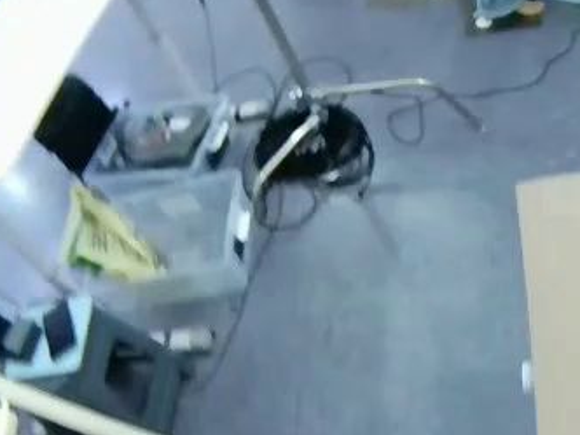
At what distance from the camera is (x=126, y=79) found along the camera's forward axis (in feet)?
9.746

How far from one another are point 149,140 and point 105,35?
1443mm

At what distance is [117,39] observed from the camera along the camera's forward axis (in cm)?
330.1

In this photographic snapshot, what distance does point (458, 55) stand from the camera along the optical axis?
213.1 centimetres

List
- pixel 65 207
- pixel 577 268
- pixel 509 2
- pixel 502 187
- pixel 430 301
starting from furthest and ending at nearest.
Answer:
1. pixel 65 207
2. pixel 509 2
3. pixel 502 187
4. pixel 430 301
5. pixel 577 268

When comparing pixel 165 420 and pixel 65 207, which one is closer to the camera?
pixel 165 420

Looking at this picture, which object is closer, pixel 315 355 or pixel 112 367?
pixel 315 355

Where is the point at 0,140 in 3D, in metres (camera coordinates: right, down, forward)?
(-0.596, -0.170, 1.213)

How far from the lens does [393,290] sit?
1.652 metres

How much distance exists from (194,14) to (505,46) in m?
1.624

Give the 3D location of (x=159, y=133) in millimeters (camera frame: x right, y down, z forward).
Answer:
(-477, -309, 2276)

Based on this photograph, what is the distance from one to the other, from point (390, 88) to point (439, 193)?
1.164 feet

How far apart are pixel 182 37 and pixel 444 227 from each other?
5.960ft

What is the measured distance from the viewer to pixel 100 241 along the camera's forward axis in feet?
6.149

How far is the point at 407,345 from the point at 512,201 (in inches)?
19.93

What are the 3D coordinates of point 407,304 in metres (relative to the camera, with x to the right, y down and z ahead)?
(0.304, 0.225, 1.610)

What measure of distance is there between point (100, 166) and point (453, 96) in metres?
1.319

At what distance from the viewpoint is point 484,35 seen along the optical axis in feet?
7.037

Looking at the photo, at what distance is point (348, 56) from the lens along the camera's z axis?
92.44 inches

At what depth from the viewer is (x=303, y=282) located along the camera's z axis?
1.791 m

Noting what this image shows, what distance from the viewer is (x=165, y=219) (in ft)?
6.770

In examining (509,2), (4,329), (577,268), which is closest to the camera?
(577,268)
